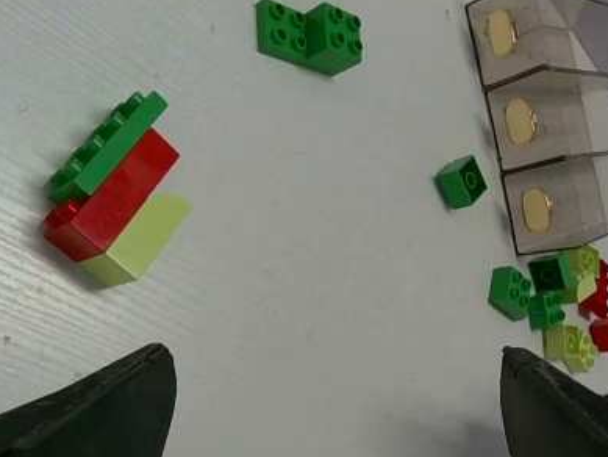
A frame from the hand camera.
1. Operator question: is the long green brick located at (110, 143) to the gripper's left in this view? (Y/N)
Y
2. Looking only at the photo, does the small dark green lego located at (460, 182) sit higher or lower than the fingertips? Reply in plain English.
In the photo, the small dark green lego located at (460, 182) appears higher than the fingertips.
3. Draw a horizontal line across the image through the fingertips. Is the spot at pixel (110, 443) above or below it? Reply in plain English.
In the image, the spot at pixel (110, 443) is below the fingertips.
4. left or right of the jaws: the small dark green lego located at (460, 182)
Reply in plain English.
Right for the small dark green lego located at (460, 182).
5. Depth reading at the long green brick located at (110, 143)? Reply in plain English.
The long green brick located at (110, 143) sits about 27.1 cm away.
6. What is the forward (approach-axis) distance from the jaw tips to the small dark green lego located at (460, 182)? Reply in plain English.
Estimated 29.3 cm.
